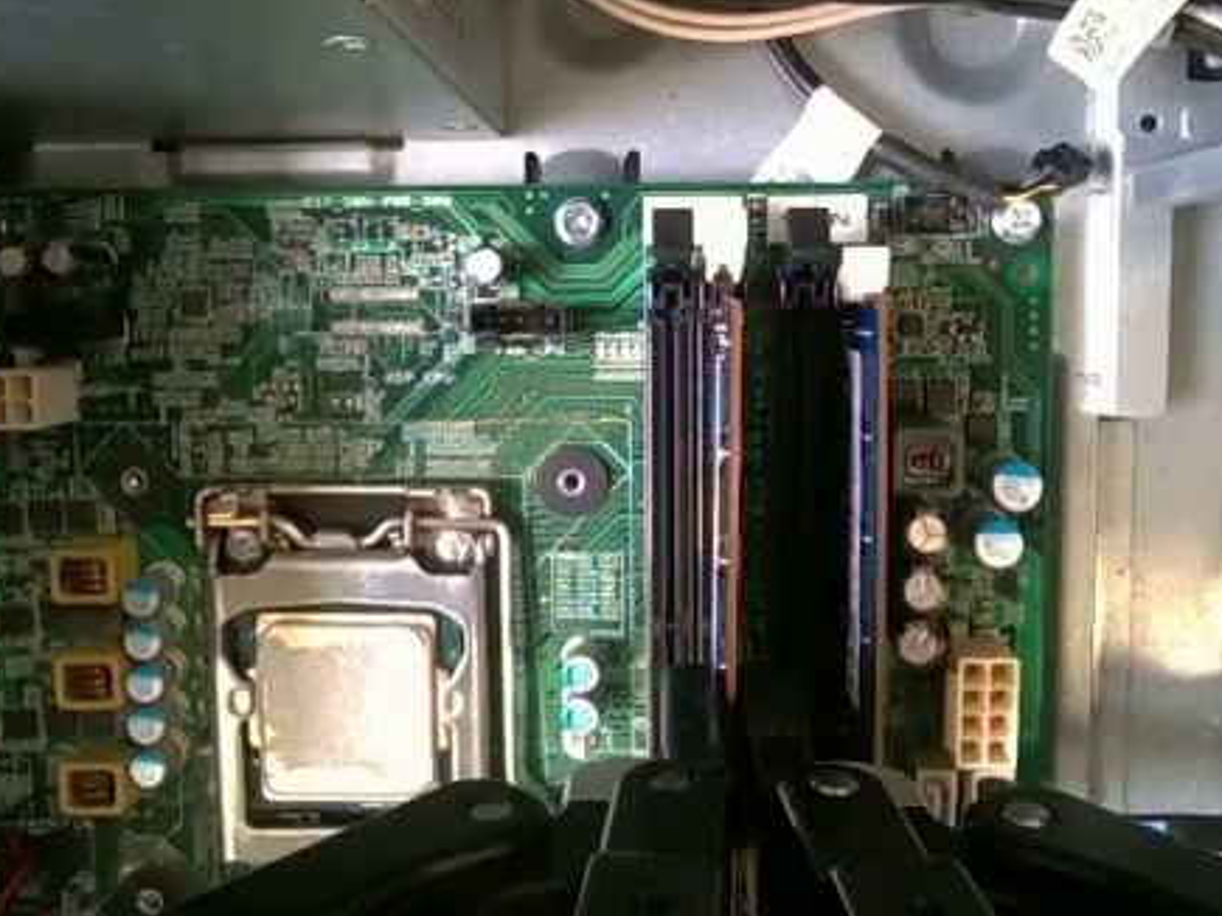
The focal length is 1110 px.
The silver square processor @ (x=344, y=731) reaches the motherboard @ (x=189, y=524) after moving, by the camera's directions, 2.6 cm left, 3.5 cm up and 0.1 cm forward.
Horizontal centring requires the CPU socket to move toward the right.
